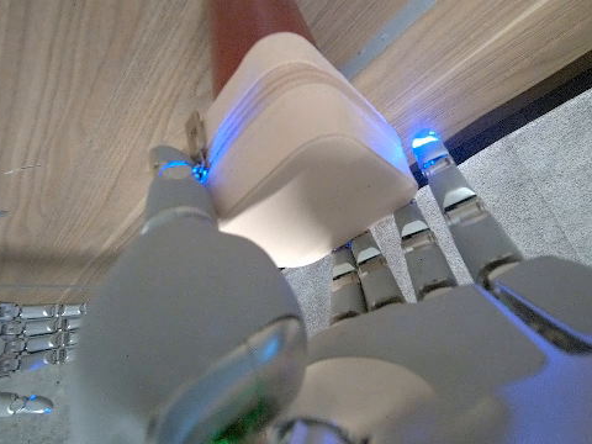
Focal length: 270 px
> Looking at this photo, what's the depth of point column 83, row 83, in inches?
9.9 in
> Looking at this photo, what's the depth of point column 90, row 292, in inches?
26.2 in
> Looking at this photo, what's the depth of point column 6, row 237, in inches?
16.4 in
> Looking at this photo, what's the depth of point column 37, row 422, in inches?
25.4 in
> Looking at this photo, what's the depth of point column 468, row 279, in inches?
13.7 in
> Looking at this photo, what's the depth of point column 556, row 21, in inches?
10.9 in
